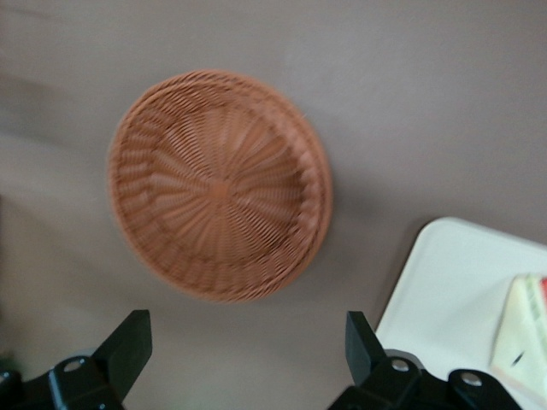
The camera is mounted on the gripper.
Q1. Estimate how much forward motion is left before the fingertips come level with the tray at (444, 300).
A1. About 10.4 inches along the axis.

Q2. Tell me whether the whole bare basket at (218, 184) or the sandwich is closer to the end effector's fingertips.
A2. The whole bare basket.

Q3. The tray, left of the hand or right of it?
A3. It's right for the tray.

